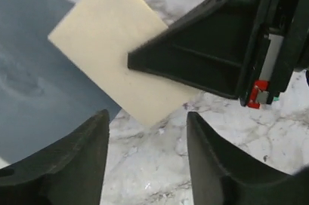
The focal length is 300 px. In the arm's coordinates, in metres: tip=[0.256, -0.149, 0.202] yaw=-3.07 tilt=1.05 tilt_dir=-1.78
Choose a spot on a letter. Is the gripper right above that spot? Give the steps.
Letter: at (109, 39)
Spot straight below the gripper: (77, 115)
Error right in the image ≈ -0.002 m
Error up in the image ≈ 0.054 m
Image right, in the arm's axes = (cos(yaw), sin(yaw)) = (cos(-3.07), sin(-3.07)) = (-0.997, -0.072)
Image up, in the arm's axes = (-sin(yaw), cos(yaw)) = (0.072, -0.997)
Move = error right × image right + error up × image up = -0.002 × (-0.997, -0.072) + 0.054 × (0.072, -0.997) = (0.006, -0.054) m
Goal = tip + move = (0.256, -0.149) + (0.006, -0.054) = (0.262, -0.203) m
Length of the move = √(0.006² + (-0.054)²) = 0.054 m
Lined up (within 0.02 m)? 0.054 ≥ 0.02, so no
